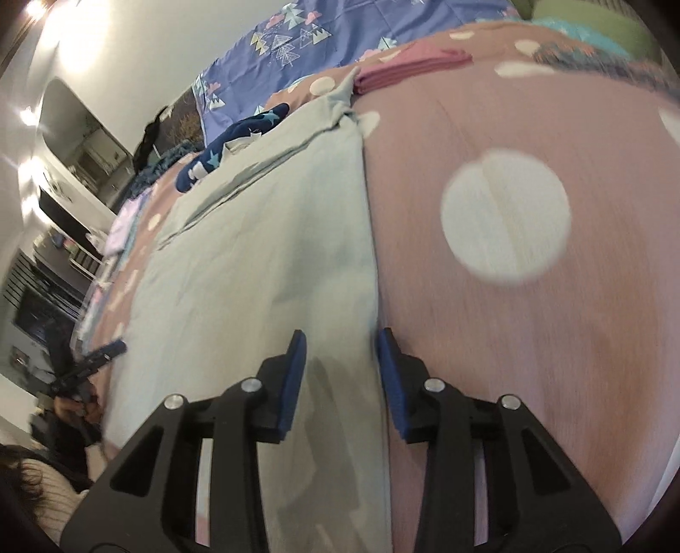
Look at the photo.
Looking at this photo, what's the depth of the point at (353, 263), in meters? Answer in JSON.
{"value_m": 0.138}
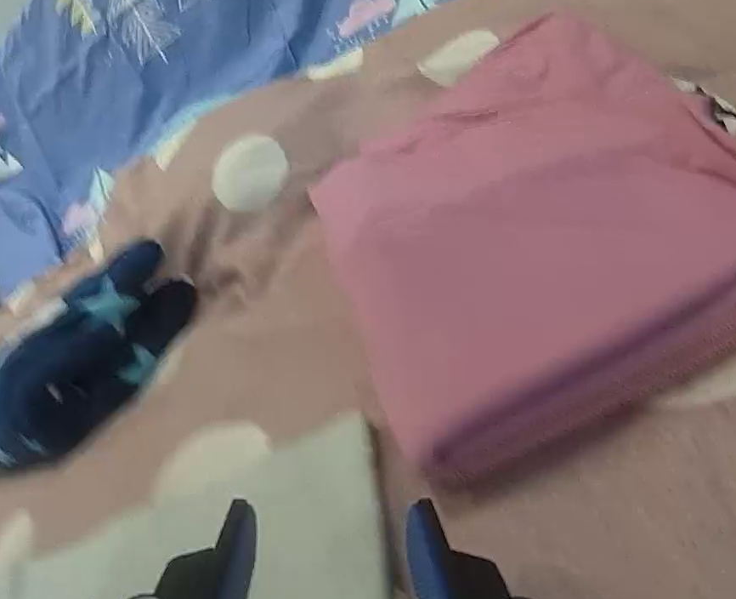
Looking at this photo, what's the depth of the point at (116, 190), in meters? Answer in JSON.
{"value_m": 0.561}
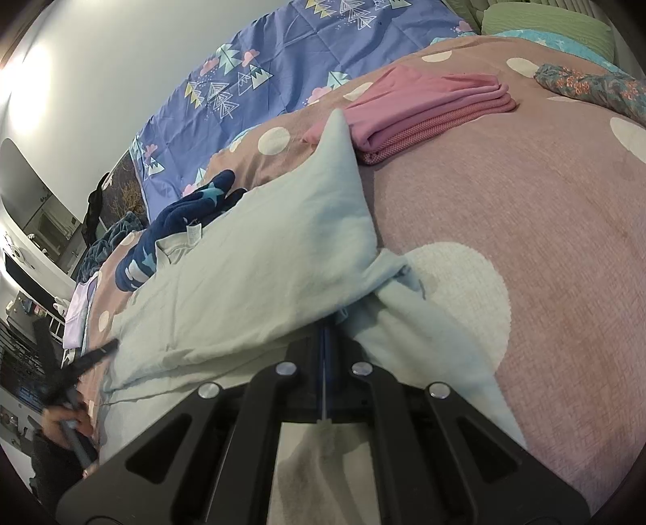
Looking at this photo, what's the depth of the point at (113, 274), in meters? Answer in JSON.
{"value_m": 0.579}
